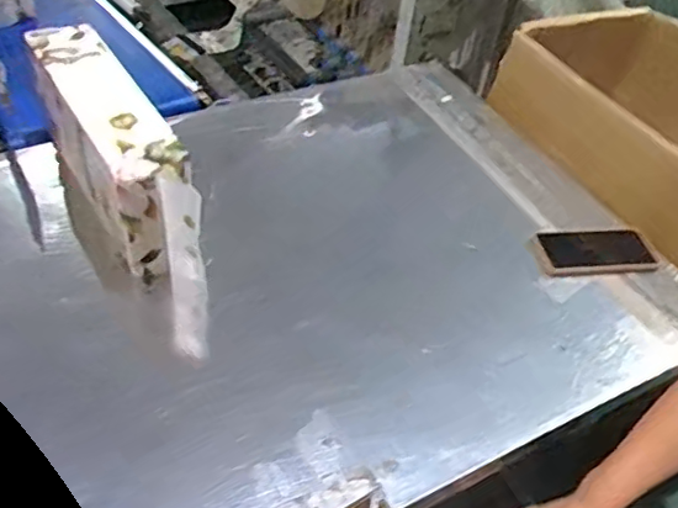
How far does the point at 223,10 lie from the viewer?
108.31 inches

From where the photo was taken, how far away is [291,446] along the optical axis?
2.316ft

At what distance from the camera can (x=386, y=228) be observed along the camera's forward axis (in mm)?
951

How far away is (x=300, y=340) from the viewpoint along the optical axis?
810 mm

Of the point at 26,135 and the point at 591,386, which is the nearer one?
the point at 591,386

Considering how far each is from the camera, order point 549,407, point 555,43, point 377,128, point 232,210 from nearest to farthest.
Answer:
1. point 549,407
2. point 232,210
3. point 377,128
4. point 555,43

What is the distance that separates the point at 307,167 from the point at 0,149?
1.507ft

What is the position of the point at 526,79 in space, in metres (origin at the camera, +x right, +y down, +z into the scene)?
(0.296, -0.275, 1.089)

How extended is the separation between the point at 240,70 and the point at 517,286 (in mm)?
1736

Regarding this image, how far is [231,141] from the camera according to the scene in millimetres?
1043

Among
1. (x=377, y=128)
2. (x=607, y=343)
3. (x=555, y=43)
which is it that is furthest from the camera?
(x=555, y=43)

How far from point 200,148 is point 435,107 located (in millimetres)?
394

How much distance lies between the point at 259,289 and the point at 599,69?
836 millimetres

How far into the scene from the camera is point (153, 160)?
0.775 meters

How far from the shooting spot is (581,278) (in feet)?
3.025

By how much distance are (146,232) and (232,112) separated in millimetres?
369

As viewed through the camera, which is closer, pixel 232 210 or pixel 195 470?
pixel 195 470

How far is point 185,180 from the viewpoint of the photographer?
2.511 ft

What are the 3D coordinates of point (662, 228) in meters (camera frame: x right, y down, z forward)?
(0.443, -0.035, 0.945)

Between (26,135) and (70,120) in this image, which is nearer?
(70,120)

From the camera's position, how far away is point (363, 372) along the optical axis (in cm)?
78.1

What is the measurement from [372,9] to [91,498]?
1.567m

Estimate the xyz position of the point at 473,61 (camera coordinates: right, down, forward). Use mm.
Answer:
(377, -539, 1932)
